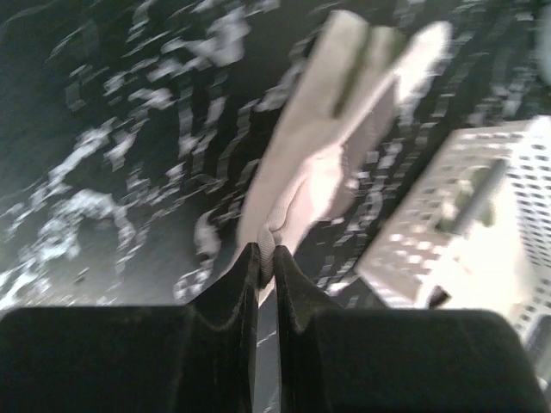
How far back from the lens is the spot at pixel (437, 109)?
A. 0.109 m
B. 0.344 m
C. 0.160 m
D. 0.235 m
B. 0.344 m
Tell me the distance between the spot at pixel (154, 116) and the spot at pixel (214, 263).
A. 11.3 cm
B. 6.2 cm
A. 11.3 cm
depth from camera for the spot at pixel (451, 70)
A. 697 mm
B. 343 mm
B. 343 mm
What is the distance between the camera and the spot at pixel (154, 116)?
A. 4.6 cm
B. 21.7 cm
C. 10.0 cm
B. 21.7 cm
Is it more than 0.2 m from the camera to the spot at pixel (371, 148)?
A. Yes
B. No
A. Yes
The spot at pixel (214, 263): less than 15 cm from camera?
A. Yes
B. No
B. No
